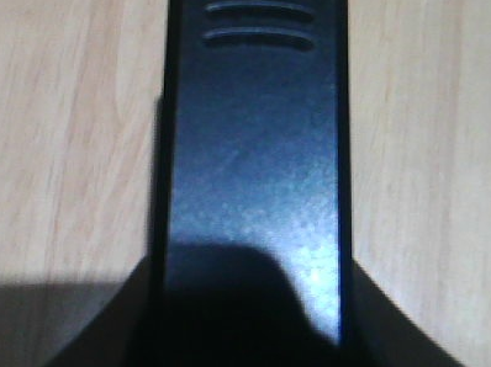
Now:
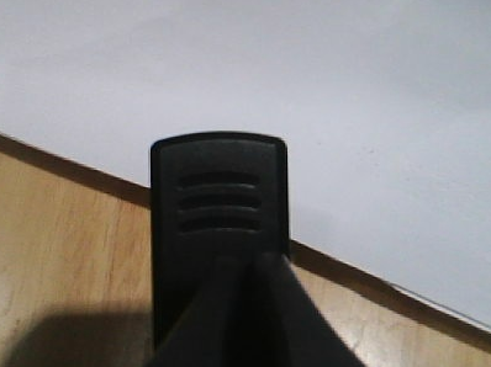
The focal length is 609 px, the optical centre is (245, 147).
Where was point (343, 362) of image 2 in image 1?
on the gripper
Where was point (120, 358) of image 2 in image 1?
[66, 326]
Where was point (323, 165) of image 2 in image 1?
hidden
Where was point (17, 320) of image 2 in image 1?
out of view
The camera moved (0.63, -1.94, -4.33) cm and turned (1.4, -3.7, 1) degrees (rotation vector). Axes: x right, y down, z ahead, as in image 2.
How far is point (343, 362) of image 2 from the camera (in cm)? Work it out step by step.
Same point in image 1: it moves with the camera, so can't triangulate
Depth: about 8.0 cm
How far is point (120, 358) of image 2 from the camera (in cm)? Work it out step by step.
Same point in image 1: (66, 326)
Lens distortion: small
With the camera's turn undone = (66, 326) rotated by (-1.4, 3.7, -1) degrees = (110, 342)
Parallax in y = 342 - 358 = -16 px
Pixels from centre = 342 - 147 = 195 px
Depth = (focal length * move down - pixels from centre * move ahead) / parallax = (609 * (-1.94) - 195 * (-4.33)) / (-16) = (-1181.46 - (-844.35)) / (-16) = -337.11 / (-16) = 21.1 cm
